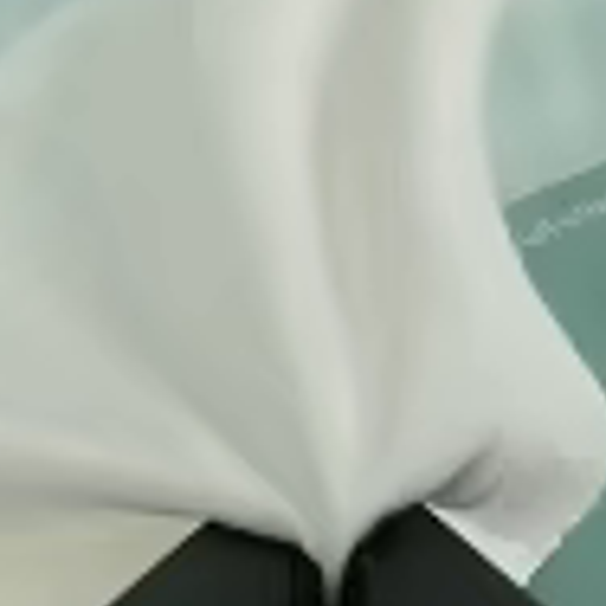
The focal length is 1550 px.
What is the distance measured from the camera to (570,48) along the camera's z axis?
0.735 metres

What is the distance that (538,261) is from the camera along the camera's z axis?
687 mm

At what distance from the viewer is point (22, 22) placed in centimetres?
49.3

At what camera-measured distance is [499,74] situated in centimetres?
68.6
